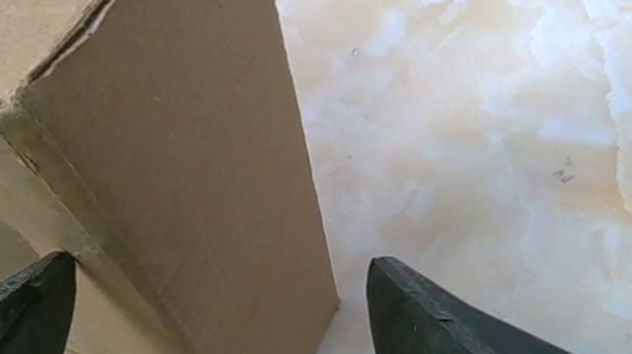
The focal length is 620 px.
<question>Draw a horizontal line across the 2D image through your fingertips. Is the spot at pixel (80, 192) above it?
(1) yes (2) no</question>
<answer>(1) yes</answer>
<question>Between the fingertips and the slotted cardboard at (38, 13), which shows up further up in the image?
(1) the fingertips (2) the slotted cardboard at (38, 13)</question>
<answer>(2) the slotted cardboard at (38, 13)</answer>
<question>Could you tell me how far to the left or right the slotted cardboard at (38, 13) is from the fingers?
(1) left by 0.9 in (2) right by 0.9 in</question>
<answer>(1) left by 0.9 in</answer>
